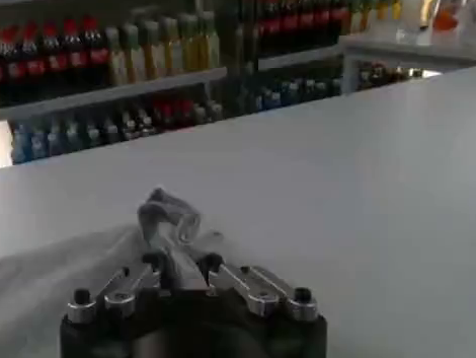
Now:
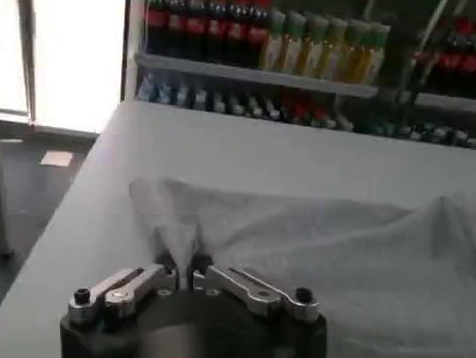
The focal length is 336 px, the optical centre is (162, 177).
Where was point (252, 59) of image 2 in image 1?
[104, 80]
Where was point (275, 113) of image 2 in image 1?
[148, 119]
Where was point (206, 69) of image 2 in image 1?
[63, 104]
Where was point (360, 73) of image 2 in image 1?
[205, 59]
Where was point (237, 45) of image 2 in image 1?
[83, 72]
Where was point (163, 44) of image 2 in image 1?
[12, 95]
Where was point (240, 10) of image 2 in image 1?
[74, 39]
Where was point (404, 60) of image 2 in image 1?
[234, 37]
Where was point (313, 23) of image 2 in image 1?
[146, 29]
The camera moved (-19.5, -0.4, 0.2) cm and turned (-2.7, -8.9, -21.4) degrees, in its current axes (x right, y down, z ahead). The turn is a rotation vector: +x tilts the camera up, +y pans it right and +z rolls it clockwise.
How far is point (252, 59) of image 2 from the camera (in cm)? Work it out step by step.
Match in image 1: (104, 80)
Lens distortion: small
Corrected for the turn = (104, 80) rotated by (2.7, 8.9, 21.4) degrees = (198, 59)
Parallax in x = 198 - 252 = -54 px
Pixels from centre = 198 - 162 = 36 px
Depth = (focal length * move right - pixels from centre * move ahead) / parallax = (336 * (-19.5) - 36 * 0.2) / (-54) = (-6552 - 7.2) / (-54) = -6559.2 / (-54) = 121.5 cm
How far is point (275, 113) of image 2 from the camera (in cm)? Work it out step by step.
Match in image 1: (148, 119)
Lens distortion: small
Corrected for the turn = (148, 119) rotated by (2.7, 8.9, 21.4) degrees = (225, 111)
Parallax in x = 225 - 275 = -50 px
Pixels from centre = 225 - 162 = 63 px
Depth = (focal length * move right - pixels from centre * move ahead) / parallax = (336 * (-19.5) - 63 * 0.2) / (-50) = (-6552 - 12.6) / (-50) = -6564.6 / (-50) = 131.3 cm
